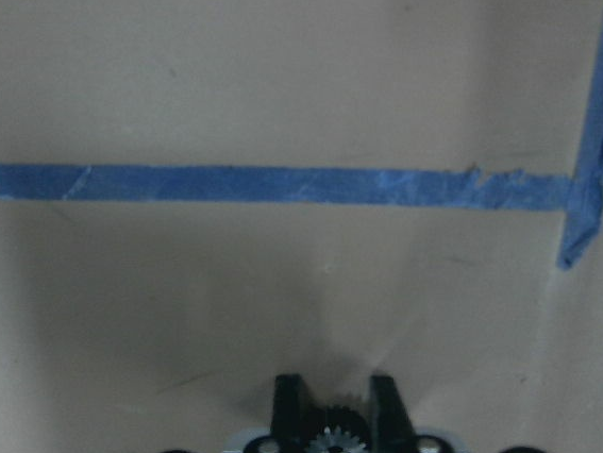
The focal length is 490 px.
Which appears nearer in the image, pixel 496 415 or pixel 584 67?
pixel 584 67

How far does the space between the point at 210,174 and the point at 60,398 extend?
0.089 metres

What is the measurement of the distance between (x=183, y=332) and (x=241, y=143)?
6.0 cm

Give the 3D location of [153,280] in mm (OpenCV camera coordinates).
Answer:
(-43, 16, 144)

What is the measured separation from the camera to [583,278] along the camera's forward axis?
14.2 centimetres

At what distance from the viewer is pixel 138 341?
0.491 feet

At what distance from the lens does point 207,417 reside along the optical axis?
157mm

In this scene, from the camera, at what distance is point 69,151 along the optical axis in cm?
13.3

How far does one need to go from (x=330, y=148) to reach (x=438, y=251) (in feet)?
0.140

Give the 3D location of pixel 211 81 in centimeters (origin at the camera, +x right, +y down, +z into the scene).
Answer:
(-2.3, -3.7, 12.7)

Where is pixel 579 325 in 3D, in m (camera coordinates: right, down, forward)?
(0.082, 0.029, 0.147)

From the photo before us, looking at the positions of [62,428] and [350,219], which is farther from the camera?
[62,428]

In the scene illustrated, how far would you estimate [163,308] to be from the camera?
0.146 meters

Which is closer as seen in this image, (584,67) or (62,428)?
(584,67)

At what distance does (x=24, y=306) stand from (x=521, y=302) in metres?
0.147

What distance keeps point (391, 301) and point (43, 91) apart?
0.366 feet

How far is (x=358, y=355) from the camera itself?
150 millimetres

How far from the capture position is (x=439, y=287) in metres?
0.143

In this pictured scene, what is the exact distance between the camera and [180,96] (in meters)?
0.128

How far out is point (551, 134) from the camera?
130mm

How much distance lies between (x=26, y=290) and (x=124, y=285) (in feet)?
0.098
